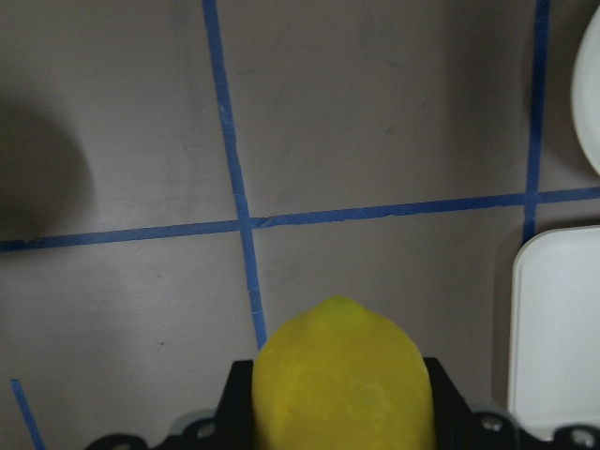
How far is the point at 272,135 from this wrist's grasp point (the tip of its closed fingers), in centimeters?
22.3

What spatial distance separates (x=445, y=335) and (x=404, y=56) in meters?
0.24

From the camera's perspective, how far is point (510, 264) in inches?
14.71

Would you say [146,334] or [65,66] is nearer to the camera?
[65,66]

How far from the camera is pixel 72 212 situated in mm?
362

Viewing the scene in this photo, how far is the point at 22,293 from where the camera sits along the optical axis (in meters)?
0.39

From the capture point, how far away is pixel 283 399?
123 millimetres

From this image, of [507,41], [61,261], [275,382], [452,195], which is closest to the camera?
[275,382]

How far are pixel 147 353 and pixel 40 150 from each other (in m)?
0.20

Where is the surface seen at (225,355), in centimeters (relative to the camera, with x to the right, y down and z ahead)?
(-7.1, 12.2, 40.7)

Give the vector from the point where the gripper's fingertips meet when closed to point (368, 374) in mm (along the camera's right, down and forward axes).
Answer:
(7, -15, -37)

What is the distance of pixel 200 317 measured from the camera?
15.50 inches

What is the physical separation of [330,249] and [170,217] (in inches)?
5.38

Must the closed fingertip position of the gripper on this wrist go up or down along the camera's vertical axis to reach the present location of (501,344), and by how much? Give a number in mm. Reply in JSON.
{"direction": "down", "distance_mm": 52}

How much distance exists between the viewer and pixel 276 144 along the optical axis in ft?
1.12

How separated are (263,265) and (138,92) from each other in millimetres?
170

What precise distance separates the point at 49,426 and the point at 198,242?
261 mm

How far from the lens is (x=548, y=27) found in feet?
1.02

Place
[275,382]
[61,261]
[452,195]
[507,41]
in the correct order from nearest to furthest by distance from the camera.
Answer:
[275,382]
[507,41]
[452,195]
[61,261]

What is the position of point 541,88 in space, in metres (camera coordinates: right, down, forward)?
(0.179, -0.102, 0.326)

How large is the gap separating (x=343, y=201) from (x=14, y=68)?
0.27m

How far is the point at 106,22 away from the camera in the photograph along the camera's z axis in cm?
31.4

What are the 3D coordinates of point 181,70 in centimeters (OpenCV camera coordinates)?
(-9.0, -11.5, 32.4)

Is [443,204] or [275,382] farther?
[443,204]

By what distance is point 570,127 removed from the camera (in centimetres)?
33.5

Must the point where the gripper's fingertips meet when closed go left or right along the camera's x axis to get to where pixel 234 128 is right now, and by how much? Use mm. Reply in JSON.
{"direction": "left", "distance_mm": 64}

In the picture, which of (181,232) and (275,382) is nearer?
(275,382)
